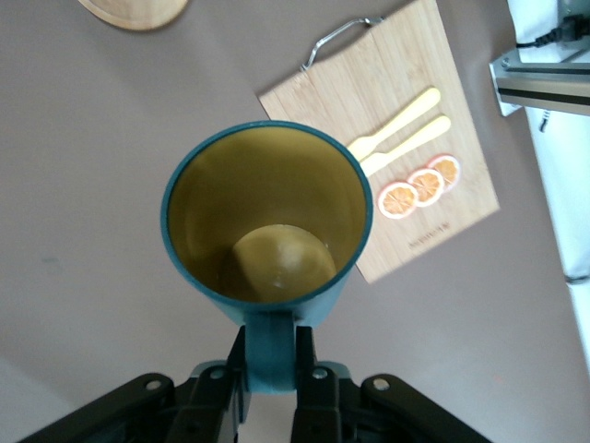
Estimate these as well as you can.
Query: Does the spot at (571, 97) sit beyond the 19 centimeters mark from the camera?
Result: Yep.
